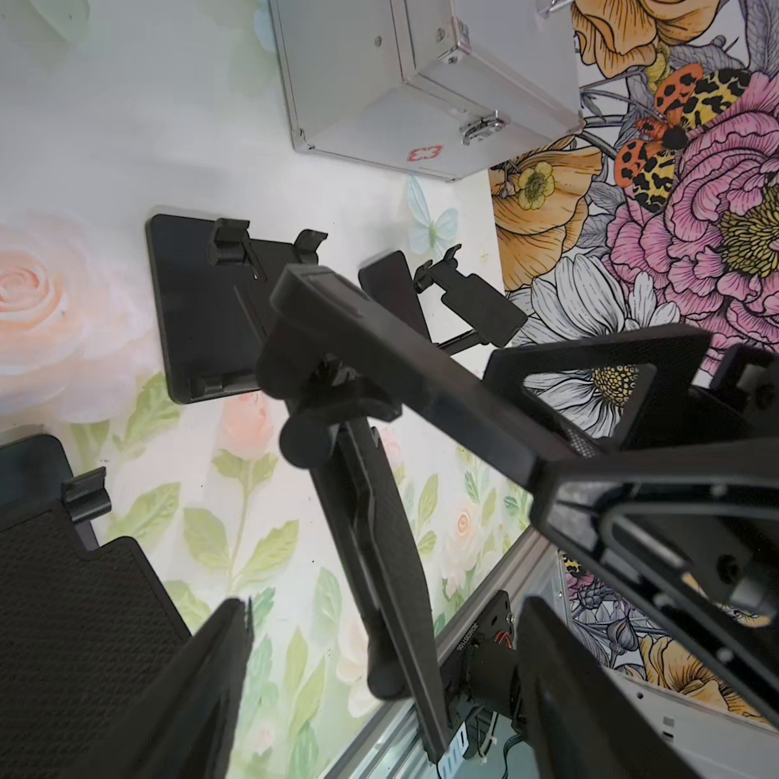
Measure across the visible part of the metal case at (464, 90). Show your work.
Physical size ≈ 27.5 cm
Edge pixels: (284, 90), (577, 90)
Size in the image = 577 − 284 = 293 px
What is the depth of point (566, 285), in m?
0.673
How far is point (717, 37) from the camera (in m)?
0.504
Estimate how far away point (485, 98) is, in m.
0.340
